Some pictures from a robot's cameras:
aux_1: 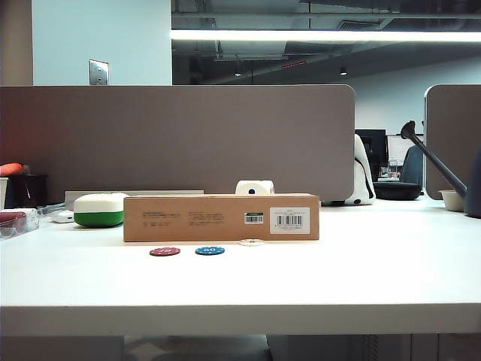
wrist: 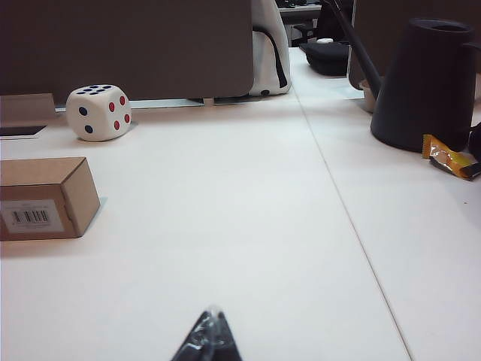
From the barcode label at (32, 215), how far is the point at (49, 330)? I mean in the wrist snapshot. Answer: 136 mm
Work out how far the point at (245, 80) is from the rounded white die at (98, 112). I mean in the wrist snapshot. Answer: 303 mm
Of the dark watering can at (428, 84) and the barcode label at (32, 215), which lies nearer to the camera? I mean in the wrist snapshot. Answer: the barcode label
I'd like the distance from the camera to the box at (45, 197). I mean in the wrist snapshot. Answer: 347 mm
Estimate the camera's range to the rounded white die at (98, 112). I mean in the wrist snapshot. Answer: 579 mm
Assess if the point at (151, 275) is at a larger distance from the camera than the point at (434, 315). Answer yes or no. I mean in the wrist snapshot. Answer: yes
